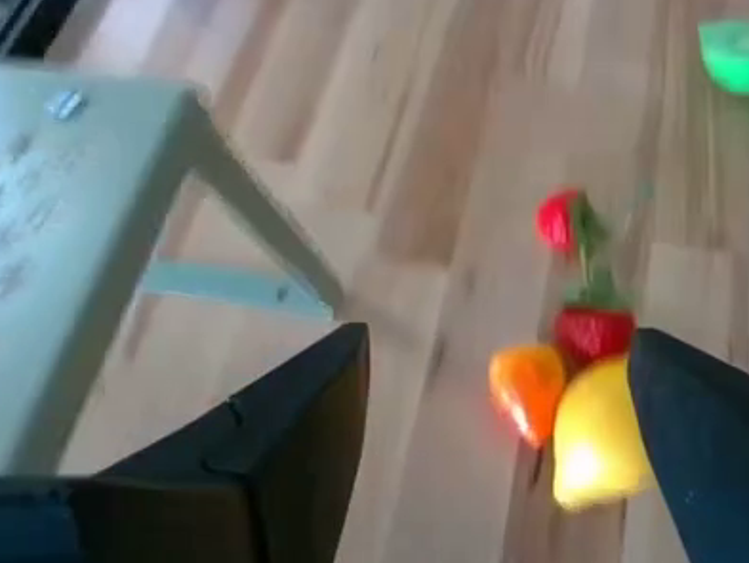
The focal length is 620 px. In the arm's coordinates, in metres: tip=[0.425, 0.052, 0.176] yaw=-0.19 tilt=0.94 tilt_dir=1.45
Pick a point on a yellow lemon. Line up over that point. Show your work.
Yellow lemon: pixel (603, 470)
Going straight down, the gripper lands at: (506, 525)
Offset right in the picture ≈ 0.034 m
Offset up in the picture ≈ 0.012 m
Picture right, in the arm's axes = (cos(yaw), sin(yaw)) = (cos(-0.19), sin(-0.19)) = (0.982, -0.189)
Picture up, in the arm's axes = (-sin(yaw), cos(yaw)) = (0.189, 0.982)
Move = offset right · picture right + offset up · picture up = 0.034 · (0.982, -0.189) + 0.012 · (0.189, 0.982) = (0.036, 0.005) m
Goal = tip + move = (0.425, 0.052) + (0.036, 0.005) = (0.461, 0.057) m
Length of the move = √(0.036² + 0.005²) = 0.036 m
Already lined up (within 0.02 m)? 0.036 ≥ 0.02, so no
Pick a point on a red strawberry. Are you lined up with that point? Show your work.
Red strawberry: pixel (589, 334)
Going straight down, the gripper lands at: (506, 525)
Offset right in the picture ≈ 0.036 m
Offset up in the picture ≈ 0.064 m
Picture right, in the arm's axes = (cos(yaw), sin(yaw)) = (cos(-0.19), sin(-0.19)) = (0.982, -0.189)
Picture up, in the arm's axes = (-sin(yaw), cos(yaw)) = (0.189, 0.982)
Move = offset right · picture right + offset up · picture up = 0.036 · (0.982, -0.189) + 0.064 · (0.189, 0.982) = (0.047, 0.056) m
Goal = tip + move = (0.425, 0.052) + (0.047, 0.056) = (0.472, 0.108) m
Length of the move = √(0.047² + 0.056²) = 0.073 m
Lined up (within 0.02 m)? 0.073 ≥ 0.02, so no
